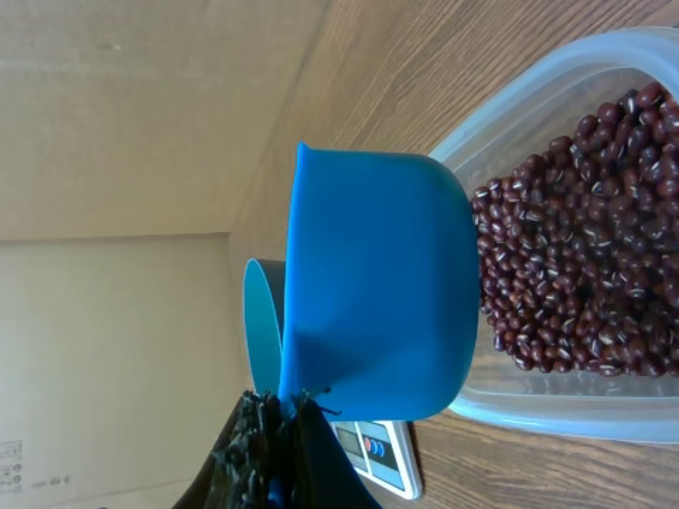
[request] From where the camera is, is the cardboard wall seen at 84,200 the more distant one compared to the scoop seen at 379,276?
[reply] yes
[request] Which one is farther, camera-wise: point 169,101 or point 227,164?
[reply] I think point 227,164.
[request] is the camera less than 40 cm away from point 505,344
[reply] yes
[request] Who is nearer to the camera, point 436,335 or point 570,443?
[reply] Closer: point 436,335
